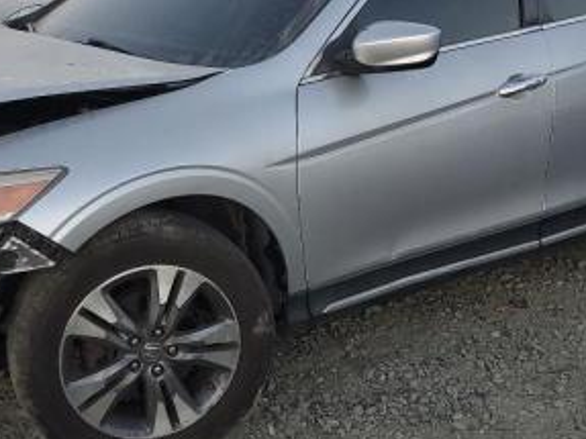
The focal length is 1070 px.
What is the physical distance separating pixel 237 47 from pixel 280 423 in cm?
124

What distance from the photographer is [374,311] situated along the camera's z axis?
4.41 metres

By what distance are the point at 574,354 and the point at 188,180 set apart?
6.00 feet

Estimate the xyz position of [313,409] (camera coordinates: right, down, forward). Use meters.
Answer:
(0.07, 0.64, 3.62)

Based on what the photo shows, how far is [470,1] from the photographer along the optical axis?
3.85 m

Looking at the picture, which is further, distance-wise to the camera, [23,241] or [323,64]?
[323,64]

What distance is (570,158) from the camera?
412 centimetres

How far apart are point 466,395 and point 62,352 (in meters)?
1.51

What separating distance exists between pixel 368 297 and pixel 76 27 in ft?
4.93

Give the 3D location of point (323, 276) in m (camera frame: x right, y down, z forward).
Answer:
(0.10, 0.19, 3.48)

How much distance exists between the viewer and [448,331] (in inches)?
167

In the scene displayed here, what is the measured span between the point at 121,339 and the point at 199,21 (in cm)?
122

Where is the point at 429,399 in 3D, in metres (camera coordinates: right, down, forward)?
(0.47, 0.62, 3.72)

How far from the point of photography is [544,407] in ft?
12.1

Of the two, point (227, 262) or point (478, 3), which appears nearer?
point (227, 262)

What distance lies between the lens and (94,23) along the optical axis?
13.1 feet

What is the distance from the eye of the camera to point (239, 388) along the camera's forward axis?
3.28 metres

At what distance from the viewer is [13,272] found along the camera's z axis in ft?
9.26

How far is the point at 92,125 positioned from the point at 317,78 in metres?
0.76

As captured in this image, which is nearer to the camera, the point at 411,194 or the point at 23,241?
the point at 23,241

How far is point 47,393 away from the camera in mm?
2961
